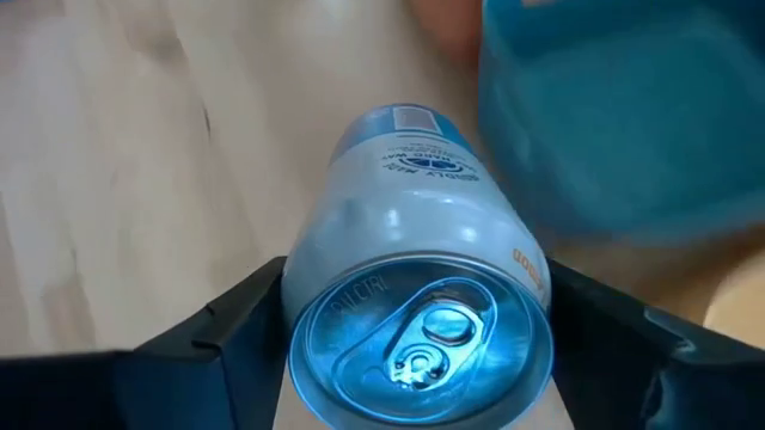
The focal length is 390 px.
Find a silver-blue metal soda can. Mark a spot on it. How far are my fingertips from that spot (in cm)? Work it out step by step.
Where the fingertips would meet: at (419, 281), depth ≈ 10.9 cm
Silver-blue metal soda can: at (415, 282), depth ≈ 7.9 cm
Forward = object depth − fingertip depth = 7.9 − 10.9 = -3.0 cm
Right of the fingertips ≈ -0.4 cm
Down from the fingertips ≈ -0.5 cm
Straight-line distance = √(forward² + right² + down²) = √((-3.0)² + (-0.4)² + (-0.5)²) = 3.1 cm
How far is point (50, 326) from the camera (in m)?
0.303
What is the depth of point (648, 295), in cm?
21.8
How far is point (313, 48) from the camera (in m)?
0.364
